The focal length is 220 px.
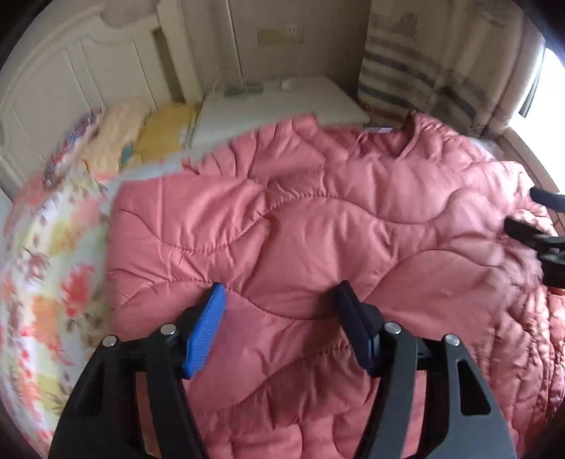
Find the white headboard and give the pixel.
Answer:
[71,78]

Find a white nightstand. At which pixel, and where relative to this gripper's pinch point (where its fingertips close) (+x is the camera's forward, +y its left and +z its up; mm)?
(283, 102), offset (473, -8, 443)

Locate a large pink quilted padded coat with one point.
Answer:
(318, 226)

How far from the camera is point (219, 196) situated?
0.155m

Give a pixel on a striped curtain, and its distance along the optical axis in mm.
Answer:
(424, 71), 385 mm

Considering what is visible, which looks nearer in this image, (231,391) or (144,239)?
(231,391)

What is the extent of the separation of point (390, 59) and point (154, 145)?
0.781 m

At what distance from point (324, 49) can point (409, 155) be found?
79.1 centimetres

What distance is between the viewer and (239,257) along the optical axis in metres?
0.136

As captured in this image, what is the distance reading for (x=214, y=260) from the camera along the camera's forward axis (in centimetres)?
13.4

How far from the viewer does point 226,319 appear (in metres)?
0.118

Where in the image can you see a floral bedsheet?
[46, 282]

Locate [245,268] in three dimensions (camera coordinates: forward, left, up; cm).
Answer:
(13.5, 2.2, -2.2)

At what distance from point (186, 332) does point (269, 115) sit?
24.58 inches

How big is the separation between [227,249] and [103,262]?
0.608 feet

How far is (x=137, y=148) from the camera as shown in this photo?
573mm

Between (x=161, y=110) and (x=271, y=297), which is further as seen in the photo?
(x=161, y=110)

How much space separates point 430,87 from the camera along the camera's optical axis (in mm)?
386

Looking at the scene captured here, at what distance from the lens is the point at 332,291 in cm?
12.5

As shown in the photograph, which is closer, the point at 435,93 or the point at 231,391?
the point at 231,391

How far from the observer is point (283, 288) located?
12.8 centimetres

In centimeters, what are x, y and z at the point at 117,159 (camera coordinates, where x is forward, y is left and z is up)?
(49.9, 49.5, 22.2)
